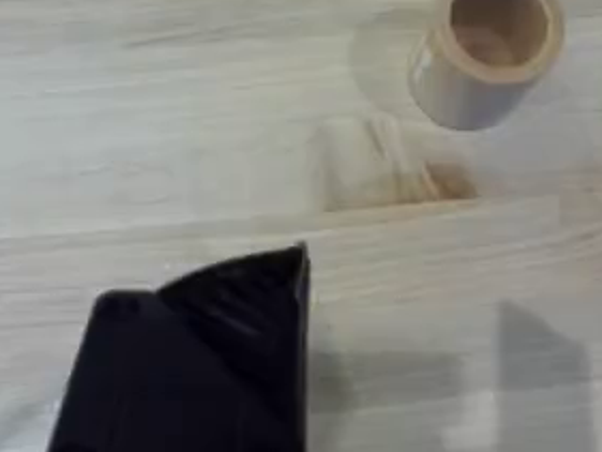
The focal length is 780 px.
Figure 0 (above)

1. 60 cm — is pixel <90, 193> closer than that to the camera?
yes
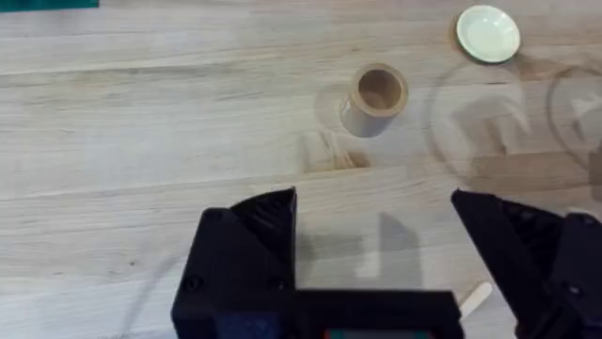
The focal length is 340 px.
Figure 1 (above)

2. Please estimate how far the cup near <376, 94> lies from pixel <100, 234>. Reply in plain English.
About 31.6 cm.
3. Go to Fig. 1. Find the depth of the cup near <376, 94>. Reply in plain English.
The camera is 36.9 cm from the cup near <376, 94>.
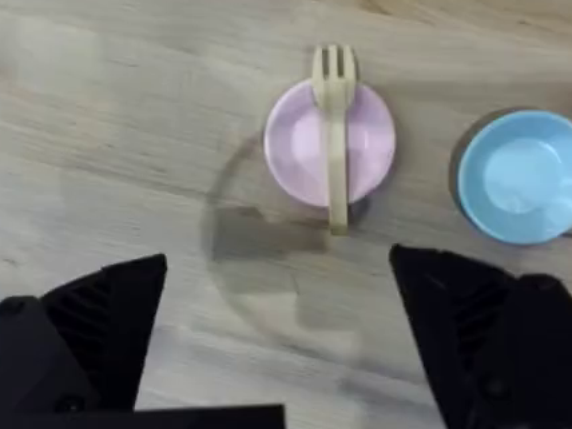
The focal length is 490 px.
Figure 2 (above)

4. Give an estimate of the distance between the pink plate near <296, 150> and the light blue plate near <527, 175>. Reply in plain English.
My estimate is 13.9 cm.
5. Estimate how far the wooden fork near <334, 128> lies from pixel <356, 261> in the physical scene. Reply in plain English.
About 8.7 cm, straight-line.
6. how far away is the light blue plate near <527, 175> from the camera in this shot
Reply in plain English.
Estimated at 29.6 cm.
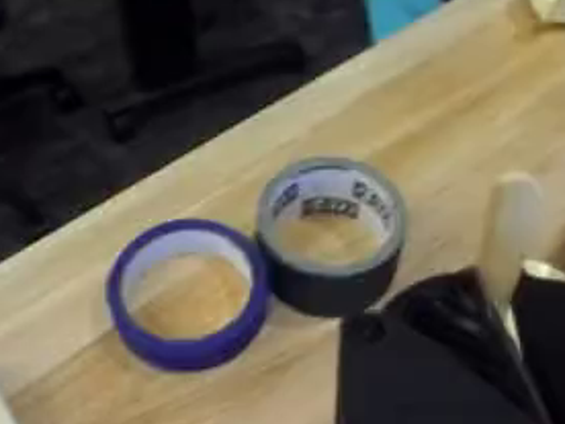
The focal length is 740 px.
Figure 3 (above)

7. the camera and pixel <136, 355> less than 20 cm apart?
no
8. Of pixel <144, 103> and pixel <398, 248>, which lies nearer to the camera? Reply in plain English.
Pixel <398, 248> is nearer the lens.
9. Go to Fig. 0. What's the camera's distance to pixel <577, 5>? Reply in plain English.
I'd say 40.2 cm.
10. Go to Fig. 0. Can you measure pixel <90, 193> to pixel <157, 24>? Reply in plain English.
About 9.1 cm, straight-line.
